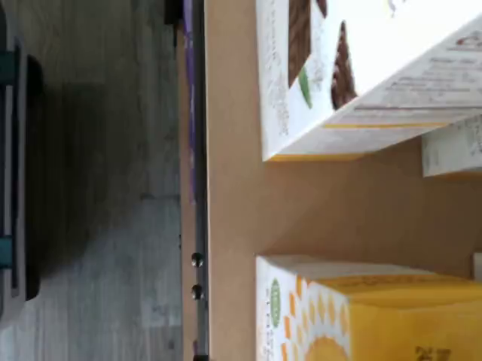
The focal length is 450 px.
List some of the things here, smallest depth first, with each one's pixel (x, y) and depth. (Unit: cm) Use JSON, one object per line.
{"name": "yellow and white box", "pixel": [340, 79], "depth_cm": 13.0}
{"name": "yellow and white box", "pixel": [308, 308], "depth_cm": 14.3}
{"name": "yellow and white box", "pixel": [456, 149], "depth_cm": 23.1}

